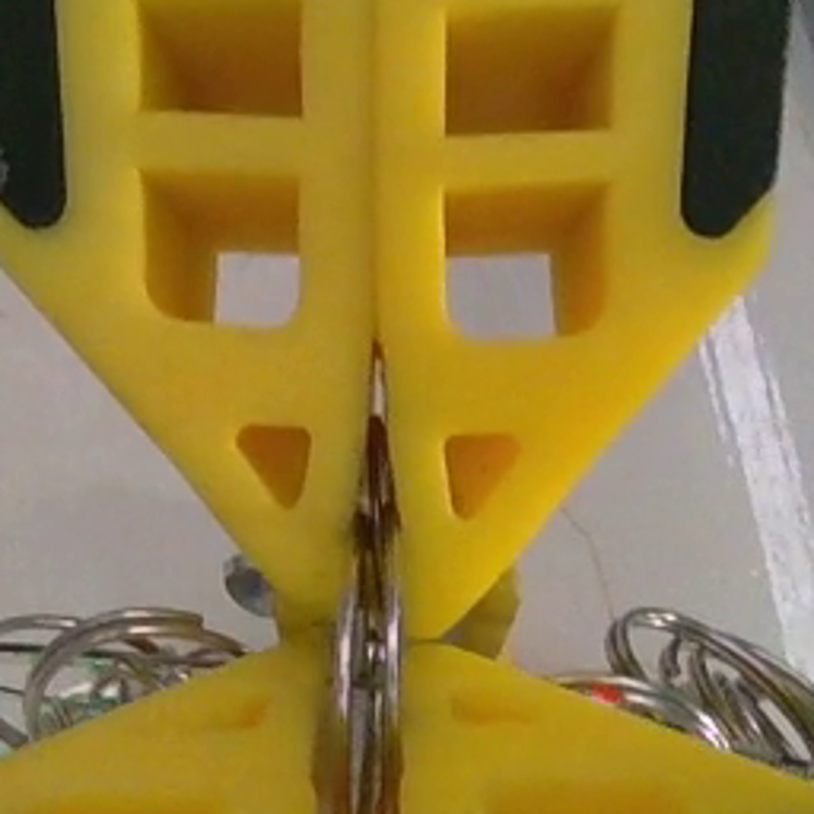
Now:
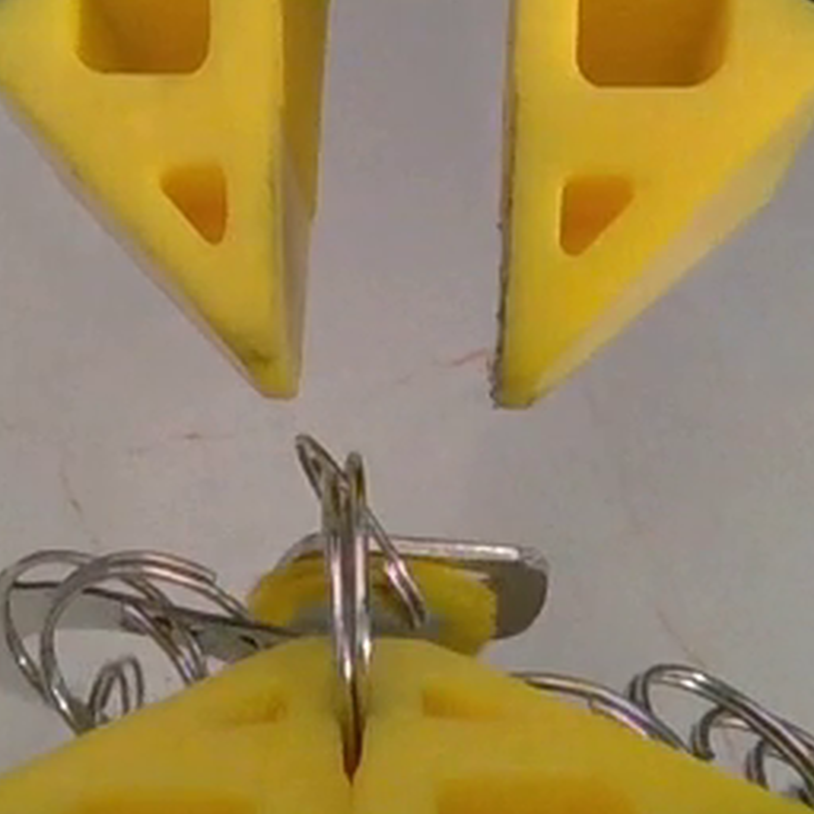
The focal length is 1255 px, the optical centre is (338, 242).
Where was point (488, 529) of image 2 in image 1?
hidden
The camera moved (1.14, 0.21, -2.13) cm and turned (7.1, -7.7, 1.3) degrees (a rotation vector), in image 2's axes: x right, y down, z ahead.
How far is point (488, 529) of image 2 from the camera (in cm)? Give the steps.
In image 1: hidden, so can't triangulate
Depth by eye ≈ 30.2 cm
